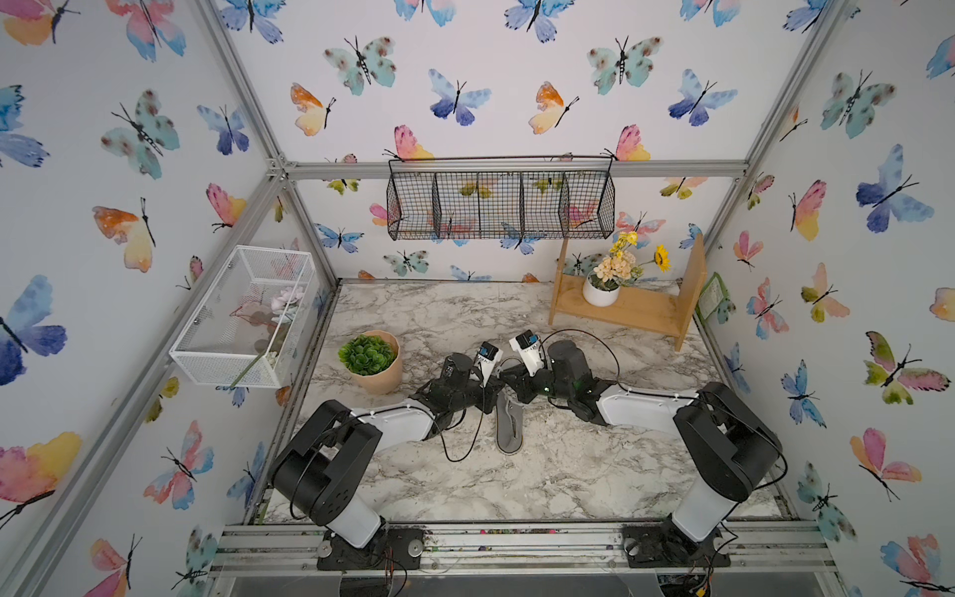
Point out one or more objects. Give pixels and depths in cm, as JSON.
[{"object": "grey canvas sneaker", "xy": [509, 415], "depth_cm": 89.2}, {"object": "wooden shelf rack", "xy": [669, 309], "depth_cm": 106.5}, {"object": "green plant in terracotta pot", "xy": [374, 357], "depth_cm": 90.5}, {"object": "aluminium front rail", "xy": [236, 550], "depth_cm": 76.3}, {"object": "flowers in white pot", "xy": [620, 268], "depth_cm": 92.4}]
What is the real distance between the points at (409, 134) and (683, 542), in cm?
102.7
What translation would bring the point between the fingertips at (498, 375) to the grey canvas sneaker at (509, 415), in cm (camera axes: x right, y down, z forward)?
2.6, 9.8, 1.4
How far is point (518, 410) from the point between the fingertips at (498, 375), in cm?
10.2
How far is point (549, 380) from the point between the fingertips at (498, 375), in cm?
14.6
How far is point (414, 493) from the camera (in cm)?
82.6
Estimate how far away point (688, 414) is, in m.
0.492
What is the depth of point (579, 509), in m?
0.805
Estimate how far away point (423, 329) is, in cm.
111.5
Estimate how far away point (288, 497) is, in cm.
45.5
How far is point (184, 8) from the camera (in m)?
0.682
